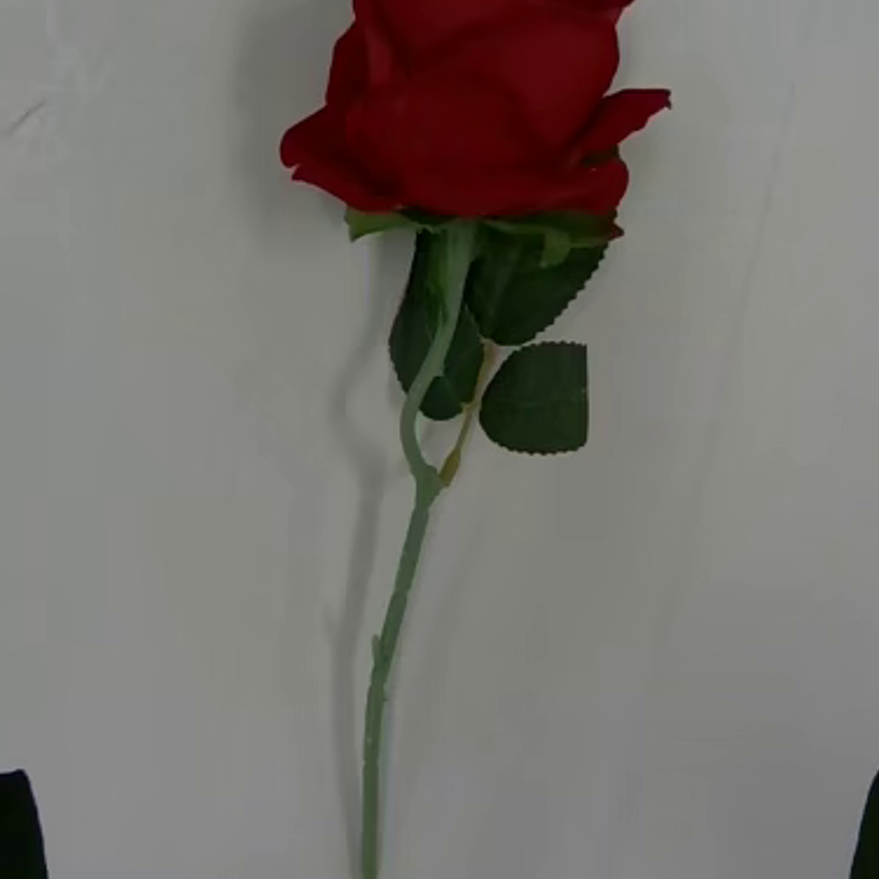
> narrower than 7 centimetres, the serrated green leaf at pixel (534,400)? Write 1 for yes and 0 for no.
1
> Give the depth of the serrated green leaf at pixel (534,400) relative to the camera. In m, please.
Roughly 0.267 metres from the viewpoint.
